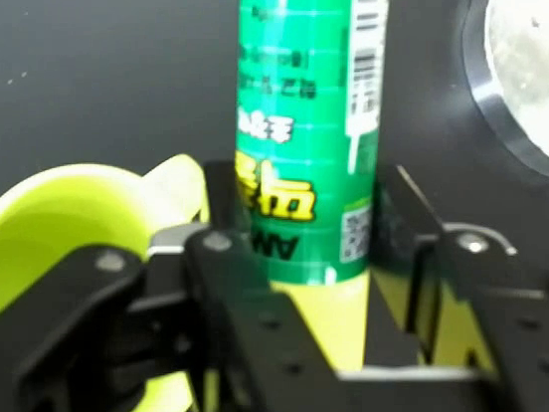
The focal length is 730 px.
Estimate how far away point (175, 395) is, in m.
0.21
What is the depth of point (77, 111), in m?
0.34
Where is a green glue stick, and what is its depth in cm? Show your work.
Location: (315, 37)
Endpoints: (236, 108), (379, 114)
Size in pixels = √((379 − 236)² + (114 − 108)²) = 143 px
Physical size ≈ 3.1 cm
Depth = focal length × physical size / size in pixels = 730 × 3.1 / 143 = 15.8 cm
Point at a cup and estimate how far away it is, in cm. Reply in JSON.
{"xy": [23, 234], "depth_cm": 25.6}
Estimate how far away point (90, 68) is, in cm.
35.1
